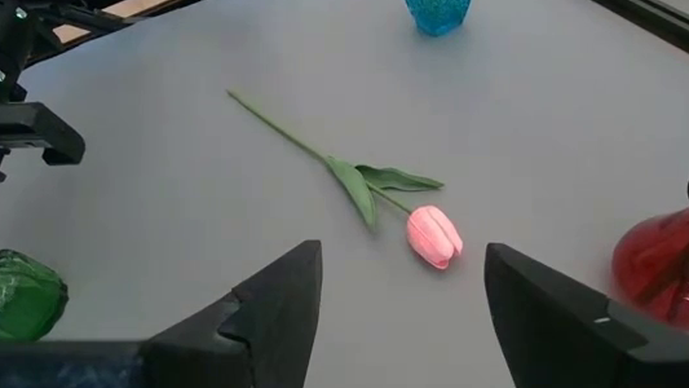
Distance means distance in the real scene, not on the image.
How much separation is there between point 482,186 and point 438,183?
0.117ft

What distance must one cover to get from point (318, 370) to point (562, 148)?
0.856 ft

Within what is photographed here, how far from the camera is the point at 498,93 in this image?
0.392m

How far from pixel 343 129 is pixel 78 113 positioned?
1.169 ft

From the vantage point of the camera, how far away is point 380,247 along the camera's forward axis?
0.327 m

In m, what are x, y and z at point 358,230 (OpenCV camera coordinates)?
(0.012, 0.030, 0.340)

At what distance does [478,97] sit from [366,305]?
0.228m

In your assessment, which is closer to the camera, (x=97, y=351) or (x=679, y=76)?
(x=97, y=351)

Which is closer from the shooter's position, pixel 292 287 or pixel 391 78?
pixel 292 287

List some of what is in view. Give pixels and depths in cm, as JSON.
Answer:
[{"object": "red vase", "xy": [683, 260], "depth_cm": 21.8}]

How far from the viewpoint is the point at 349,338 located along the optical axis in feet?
0.954

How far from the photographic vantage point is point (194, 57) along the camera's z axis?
54.8 centimetres

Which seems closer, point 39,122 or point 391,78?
point 39,122

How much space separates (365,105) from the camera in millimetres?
425

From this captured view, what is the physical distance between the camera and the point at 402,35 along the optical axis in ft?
1.578

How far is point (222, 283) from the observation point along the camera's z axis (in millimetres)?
341

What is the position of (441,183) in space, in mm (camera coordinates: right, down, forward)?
(81, -9, 344)

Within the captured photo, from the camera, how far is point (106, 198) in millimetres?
433
